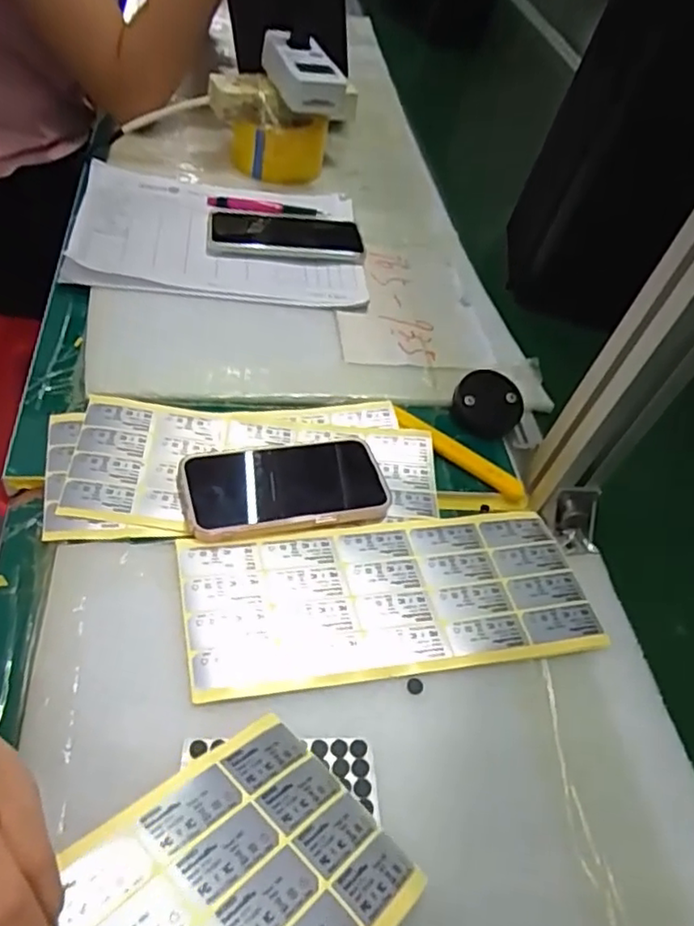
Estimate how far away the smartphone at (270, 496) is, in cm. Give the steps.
Edges: (181, 502), (382, 475)
Actual span parallel to the image plane ≈ 15.2 cm
Span in the image = √((382 − 181)² + (502 − 475)²) = 203 px
Focal length ≈ 630 px
Depth = focal length × actual span / span in the image = 630 × 15.2 / 203 = 47.2 cm
